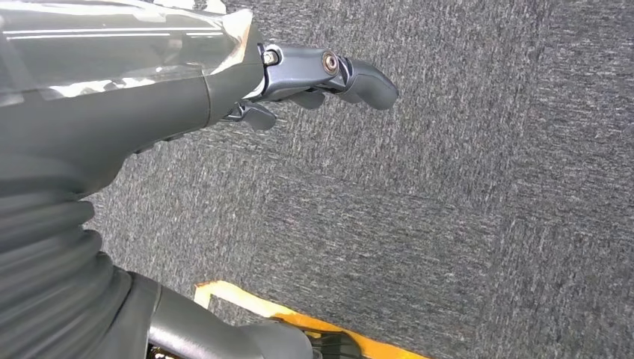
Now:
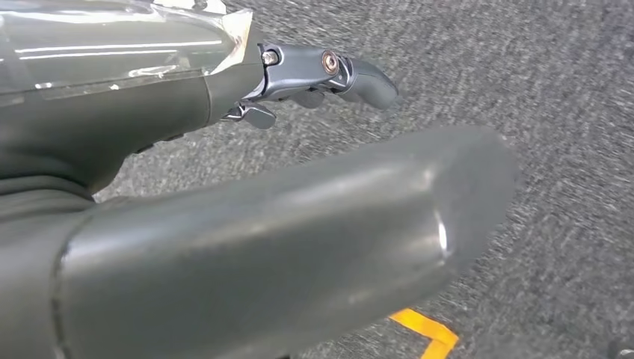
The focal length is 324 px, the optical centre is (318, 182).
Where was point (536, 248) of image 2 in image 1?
[514, 257]
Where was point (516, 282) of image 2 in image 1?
[507, 298]
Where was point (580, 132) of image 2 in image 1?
[517, 133]
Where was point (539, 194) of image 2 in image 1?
[498, 200]
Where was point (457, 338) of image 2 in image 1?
out of view
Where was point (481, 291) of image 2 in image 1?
[473, 315]
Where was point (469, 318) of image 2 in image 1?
[469, 349]
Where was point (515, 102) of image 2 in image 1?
[447, 120]
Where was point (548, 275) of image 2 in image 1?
[537, 285]
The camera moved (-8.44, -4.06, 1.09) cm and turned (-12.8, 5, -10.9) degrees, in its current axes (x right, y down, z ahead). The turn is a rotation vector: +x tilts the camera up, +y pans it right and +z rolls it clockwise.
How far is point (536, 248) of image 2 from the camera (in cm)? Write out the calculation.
Same point in image 1: (514, 257)
Lens distortion: small
Without the rotation = (514, 257) rotated by (12.8, -5, 10.9) degrees = (462, 212)
Disparity in x = 462 - 536 = -74 px
Pixels from centre = 462 - 318 = 144 px
Depth = (focal length * move right - pixels from centre * move ahead) / disparity = (324 * (-8.44) - 144 * 1.09) / (-74) = (-2734.56 - 156.96) / (-74) = -2891.52 / (-74) = 39.1 cm
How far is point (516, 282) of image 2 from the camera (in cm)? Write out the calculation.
Same point in image 1: (507, 298)
Lens distortion: small
Without the rotation = (507, 298) rotated by (12.8, -5, 10.9) degrees = (445, 246)
Disparity in x = 445 - 516 = -71 px
Pixels from centre = 445 - 318 = 127 px
Depth = (focal length * move right - pixels from centre * move ahead) / disparity = (324 * (-8.44) - 127 * 1.09) / (-71) = (-2734.56 - 138.43) / (-71) = -2872.99 / (-71) = 40.5 cm
